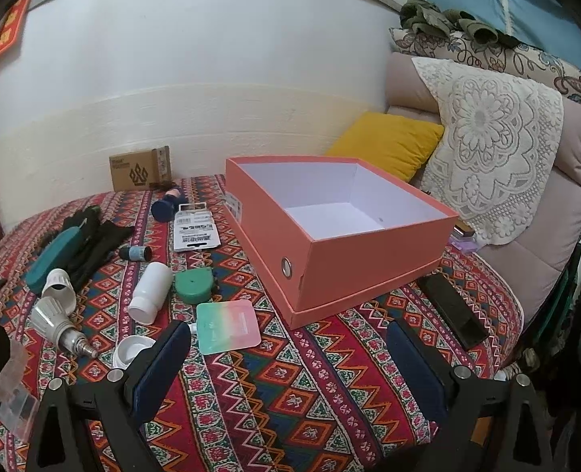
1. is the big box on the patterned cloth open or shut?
It's open at the top, with its white interior showing.
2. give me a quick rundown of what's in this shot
A gripper's dark fingers frame a red patterned cloth with a large salmon-coloured box, a small brown cardboard box, a white bottle, a green case and other small items, with a sofa, yellow cushion and lace cloth to the right.
3. Along the viewing direction, how far away is the open salmon box located at (374,257)? Give it in inches. Use a full sentence.
Looking through the camera, the open salmon box located at (374,257) is about 11.4 in away.
4. The pastel pouch located at (227,327) or the green round case located at (196,286): which one is nearer the camera? Use a full sentence.
For the pastel pouch located at (227,327) versus the green round case located at (196,286), closer to the camera is the pastel pouch.
5. So how far away from us is the black phone-like slab located at (453,309) in this picture? Give it in inches. Use a full sentence.
From the viewpoint of this photo, the black phone-like slab located at (453,309) is 13.6 in away.
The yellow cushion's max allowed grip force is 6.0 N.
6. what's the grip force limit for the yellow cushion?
6.0 N
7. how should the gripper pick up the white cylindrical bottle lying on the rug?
Close the jaws gently across its narrow sides so it doesn't roll or get crushed.
